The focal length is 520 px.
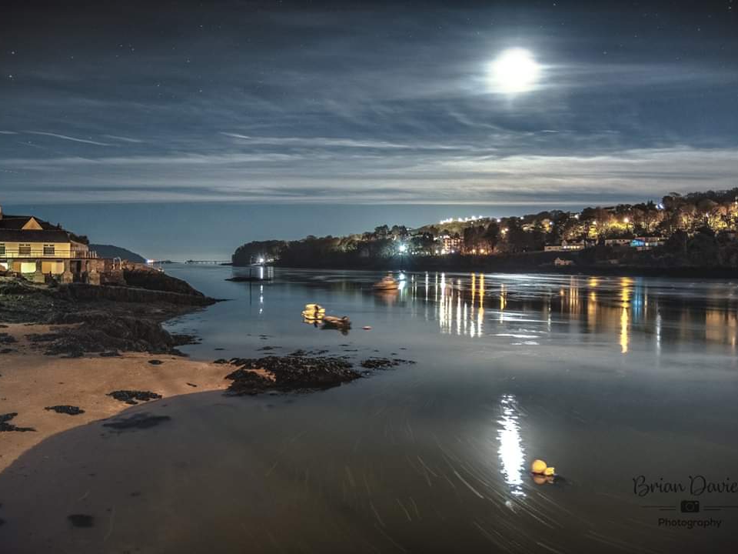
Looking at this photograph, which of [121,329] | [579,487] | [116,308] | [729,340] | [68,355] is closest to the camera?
[579,487]

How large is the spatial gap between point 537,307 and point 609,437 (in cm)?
4401

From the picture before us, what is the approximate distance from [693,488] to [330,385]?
35.6 feet

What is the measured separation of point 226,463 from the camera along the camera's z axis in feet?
36.6

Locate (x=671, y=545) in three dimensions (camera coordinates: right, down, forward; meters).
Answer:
(4.97, 4.41, 8.70)

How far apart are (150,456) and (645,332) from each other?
113 feet

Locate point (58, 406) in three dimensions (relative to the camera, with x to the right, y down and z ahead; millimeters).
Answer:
(-8048, 3364, 13415)

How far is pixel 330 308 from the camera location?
5449cm

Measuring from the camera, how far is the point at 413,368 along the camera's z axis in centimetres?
2243

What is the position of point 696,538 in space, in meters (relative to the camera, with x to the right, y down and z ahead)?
(5.49, 4.39, 8.90)

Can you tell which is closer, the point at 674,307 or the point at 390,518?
the point at 390,518

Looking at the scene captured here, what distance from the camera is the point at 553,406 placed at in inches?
656

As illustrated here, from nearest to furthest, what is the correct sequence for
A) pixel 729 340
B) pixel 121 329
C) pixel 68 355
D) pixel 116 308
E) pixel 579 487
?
pixel 579 487
pixel 68 355
pixel 121 329
pixel 729 340
pixel 116 308

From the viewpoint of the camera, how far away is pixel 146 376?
1716 centimetres

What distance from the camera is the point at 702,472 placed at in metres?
11.6

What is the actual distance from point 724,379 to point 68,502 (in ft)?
74.5

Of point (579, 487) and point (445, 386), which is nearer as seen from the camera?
point (579, 487)

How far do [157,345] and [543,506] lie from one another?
1973 cm

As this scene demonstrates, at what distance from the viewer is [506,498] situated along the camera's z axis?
10098mm

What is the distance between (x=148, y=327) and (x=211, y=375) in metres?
8.96

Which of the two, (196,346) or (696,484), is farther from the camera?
(196,346)

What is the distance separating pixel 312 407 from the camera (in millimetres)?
15539

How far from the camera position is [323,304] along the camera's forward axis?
6059 centimetres
